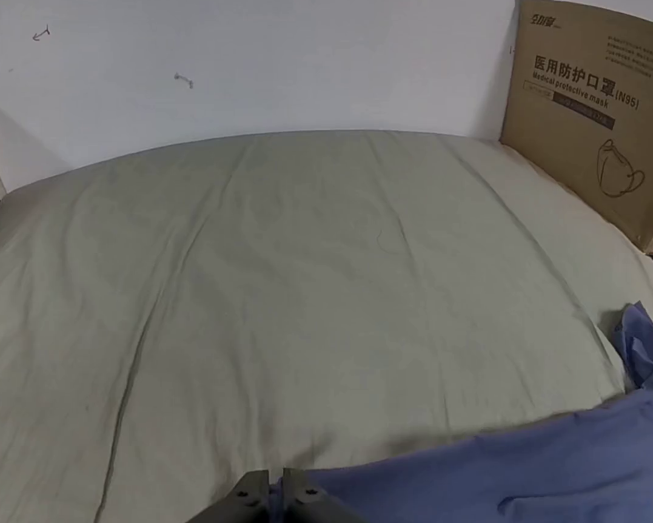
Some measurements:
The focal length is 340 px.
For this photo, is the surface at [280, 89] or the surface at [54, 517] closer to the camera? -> The surface at [54, 517].
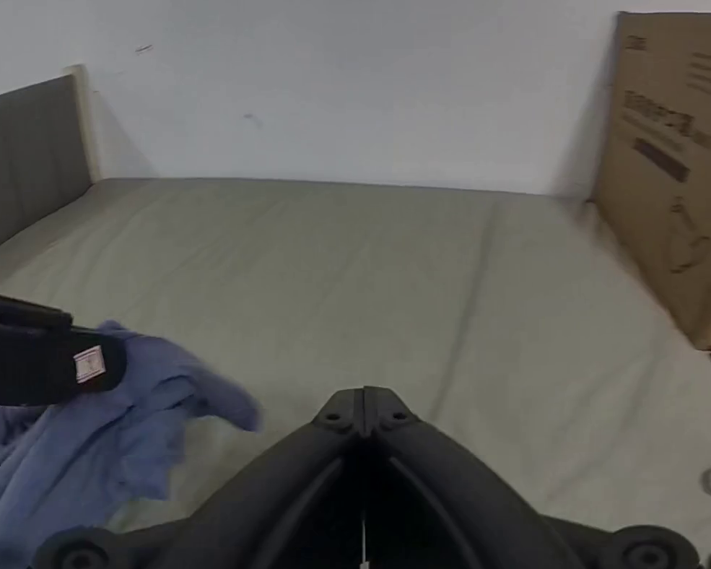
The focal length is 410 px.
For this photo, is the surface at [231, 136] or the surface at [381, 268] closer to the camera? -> The surface at [381, 268].
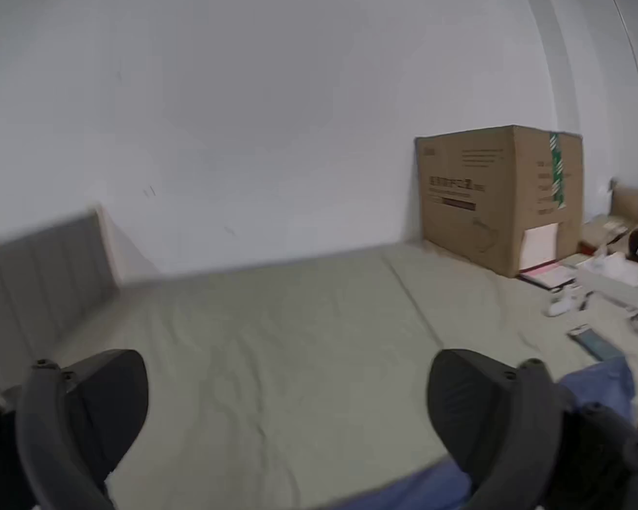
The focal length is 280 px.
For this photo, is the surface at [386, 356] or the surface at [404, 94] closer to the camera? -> The surface at [386, 356].
